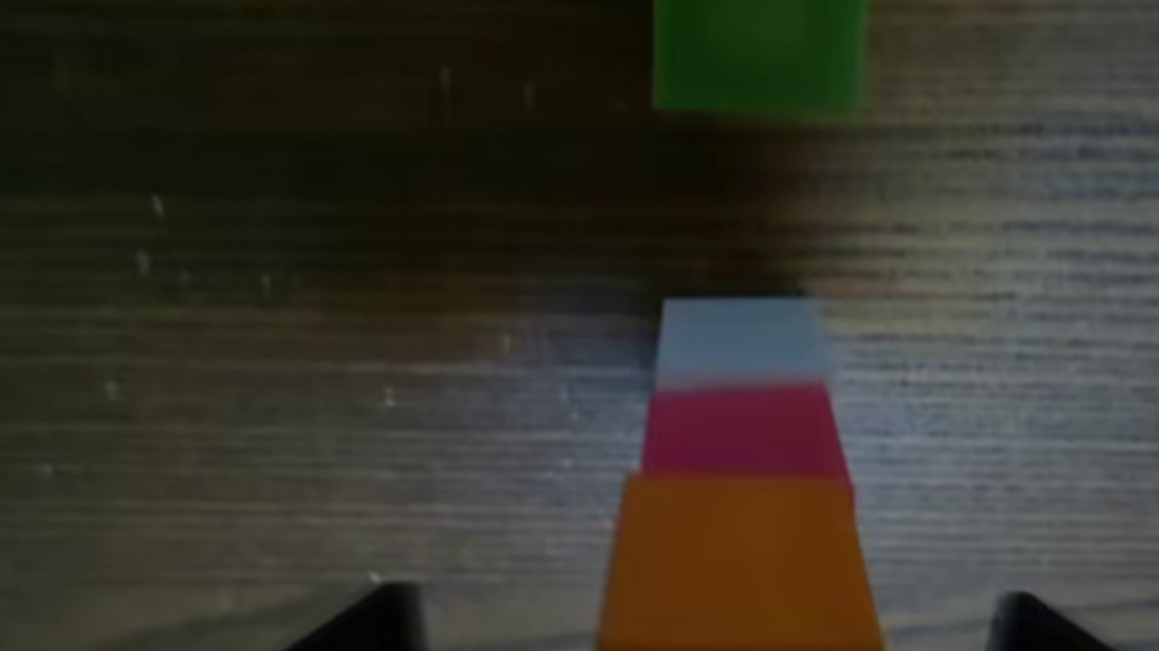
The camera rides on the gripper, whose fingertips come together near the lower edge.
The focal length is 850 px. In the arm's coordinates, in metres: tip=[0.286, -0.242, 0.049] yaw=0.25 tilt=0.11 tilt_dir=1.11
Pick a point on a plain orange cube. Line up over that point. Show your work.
Plain orange cube: pixel (740, 631)
Where the gripper would land: (697, 642)
Gap right in the image ≈ 0.004 m
Gap up in the image ≈ 0.016 m
Image right, in the arm's axes = (cos(yaw), sin(yaw)) = (cos(0.25), sin(0.25)) = (0.969, 0.247)
Image up, in the arm's axes = (-sin(yaw), cos(yaw)) = (-0.247, 0.969)
Move = gap right × image right + gap up × image up = 0.004 × (0.969, 0.247) + 0.016 × (-0.247, 0.969) = (0.000, 0.016) m
New position = tip + move = (0.286, -0.242) + (0.000, 0.016) = (0.286, -0.226) m
Length of the move = √(0.000² + 0.016²) = 0.016 m
Lined up to begin with (within 0.02 m)? 0.016 < 0.02, so yes
